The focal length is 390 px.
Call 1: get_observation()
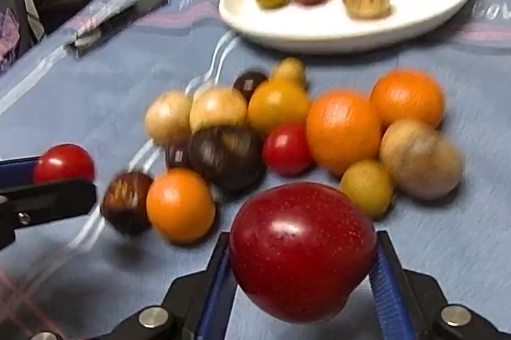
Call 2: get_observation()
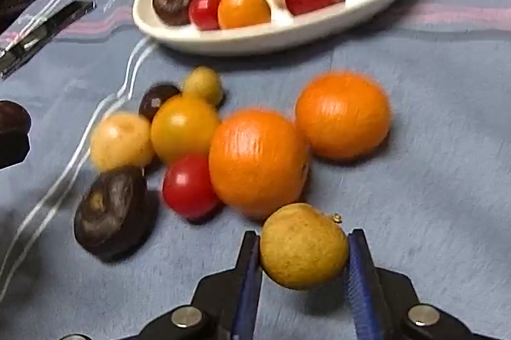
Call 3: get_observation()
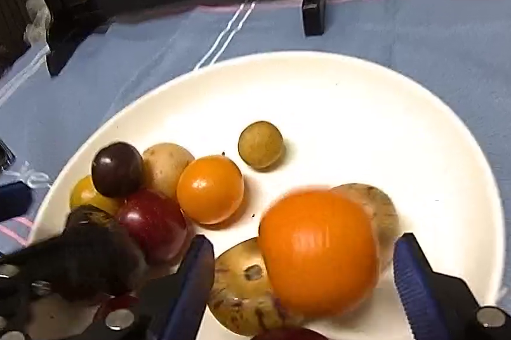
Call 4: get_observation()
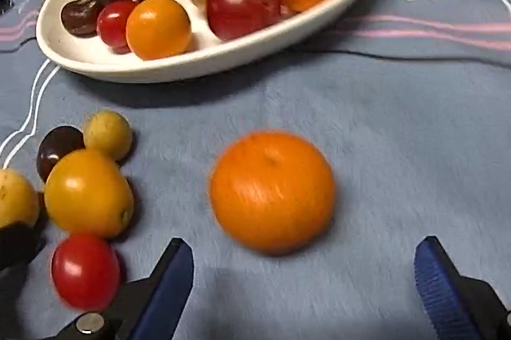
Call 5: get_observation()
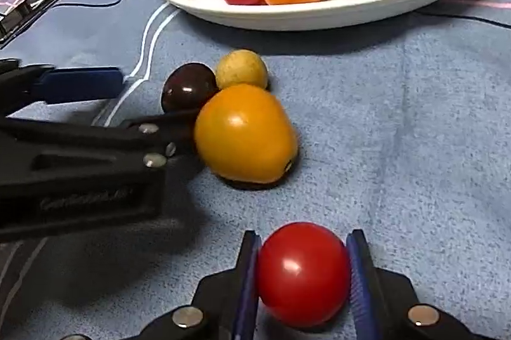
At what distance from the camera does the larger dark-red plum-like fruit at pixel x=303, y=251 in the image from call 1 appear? 9.7 cm
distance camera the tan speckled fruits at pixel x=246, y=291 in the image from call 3 14.4 cm
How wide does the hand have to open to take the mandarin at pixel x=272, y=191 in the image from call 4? 4.2 cm
